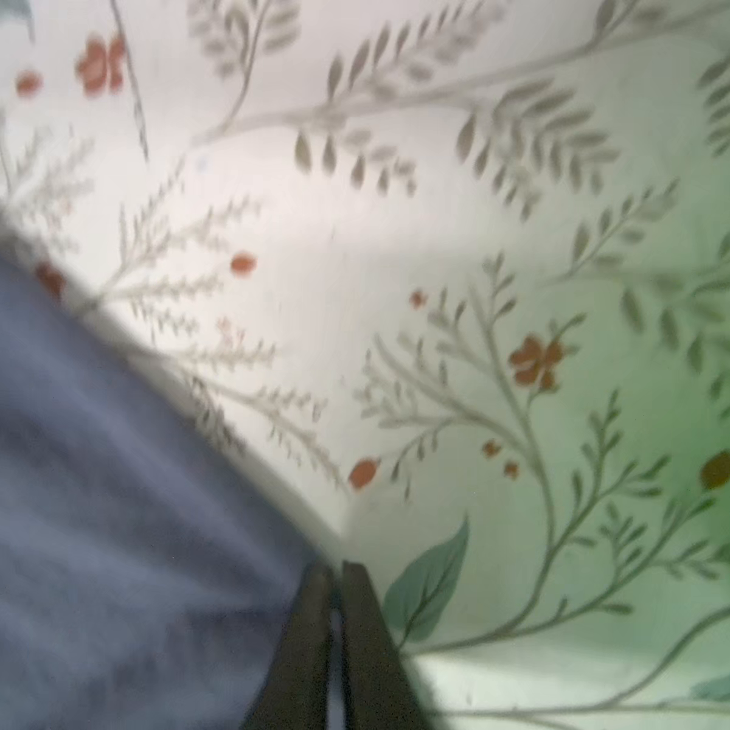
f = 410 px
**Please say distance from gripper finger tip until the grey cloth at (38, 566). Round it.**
It's 8 cm.

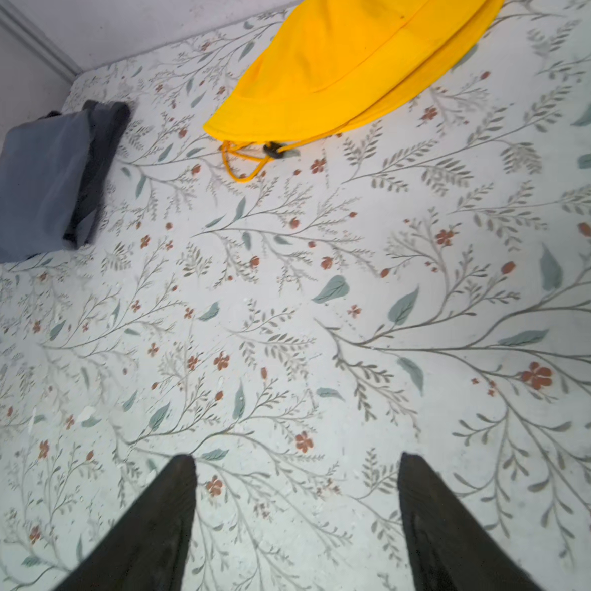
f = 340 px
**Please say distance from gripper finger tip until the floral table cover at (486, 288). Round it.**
It's 20 cm.

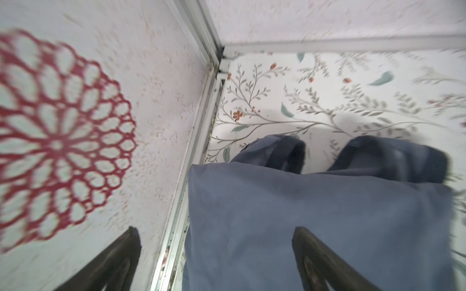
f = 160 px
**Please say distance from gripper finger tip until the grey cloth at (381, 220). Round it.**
It's 14 cm.

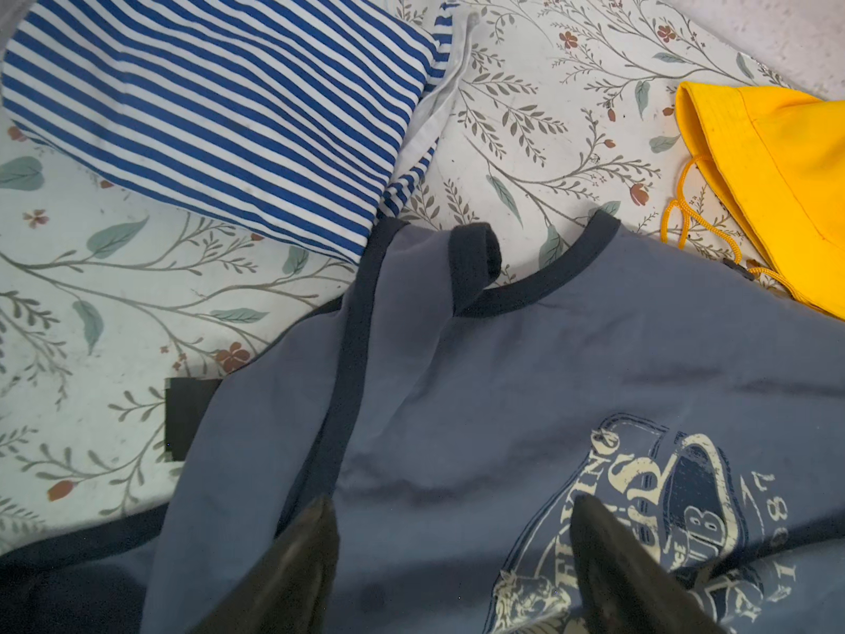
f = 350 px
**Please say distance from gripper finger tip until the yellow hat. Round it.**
It's 35 cm.

